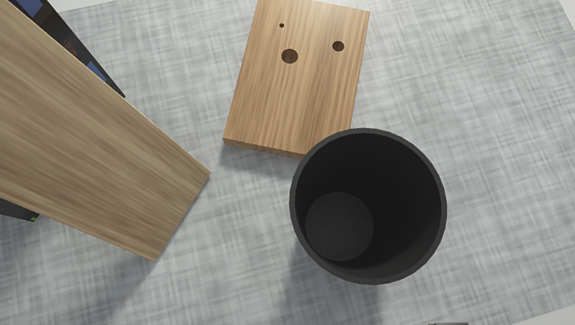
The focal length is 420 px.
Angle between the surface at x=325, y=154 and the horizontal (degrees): 83
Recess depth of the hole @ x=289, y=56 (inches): 0.4
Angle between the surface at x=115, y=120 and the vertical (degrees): 27
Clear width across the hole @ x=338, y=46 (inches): 0.4
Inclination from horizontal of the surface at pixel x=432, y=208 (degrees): 83
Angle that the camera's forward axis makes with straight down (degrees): 15
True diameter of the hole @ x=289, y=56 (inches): 0.5
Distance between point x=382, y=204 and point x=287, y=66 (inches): 5.2
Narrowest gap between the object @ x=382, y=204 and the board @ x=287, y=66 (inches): 0.6
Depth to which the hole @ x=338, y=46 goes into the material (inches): 0.3
